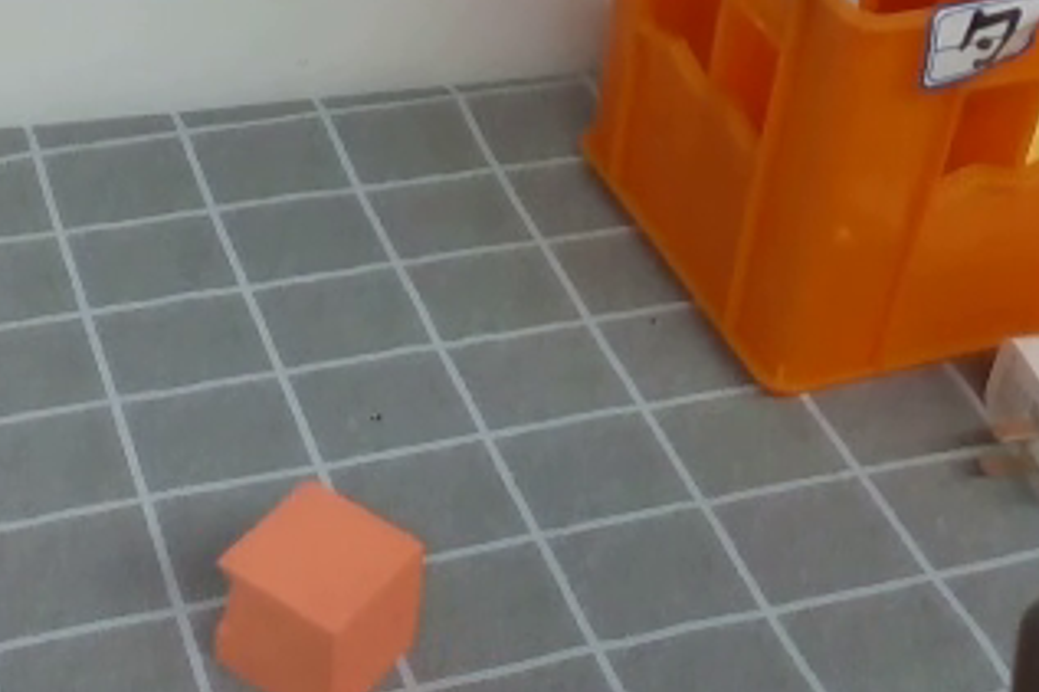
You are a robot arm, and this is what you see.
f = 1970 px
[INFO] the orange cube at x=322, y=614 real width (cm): 5.2
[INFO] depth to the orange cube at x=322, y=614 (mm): 466
